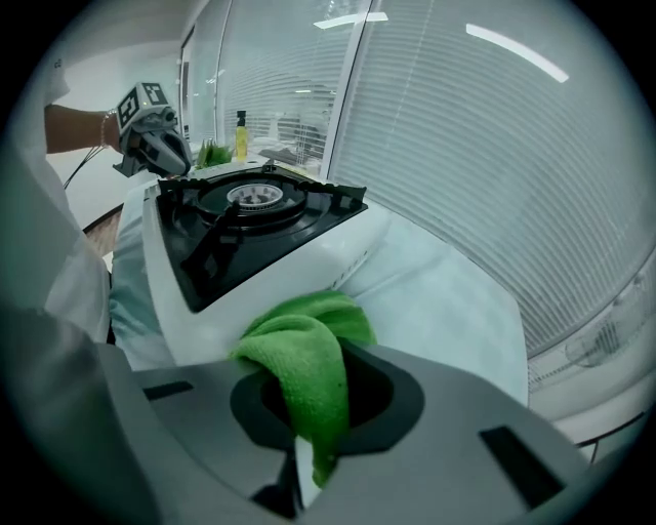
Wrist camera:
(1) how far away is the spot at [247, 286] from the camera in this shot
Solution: 104 millimeters.
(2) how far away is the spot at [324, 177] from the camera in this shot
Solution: 513 millimeters.
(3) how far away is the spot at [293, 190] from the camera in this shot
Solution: 197 millimeters.
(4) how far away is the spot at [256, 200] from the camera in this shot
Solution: 175 millimeters.
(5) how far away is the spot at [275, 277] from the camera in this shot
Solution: 113 millimeters.
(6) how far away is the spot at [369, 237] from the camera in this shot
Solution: 169 millimeters.
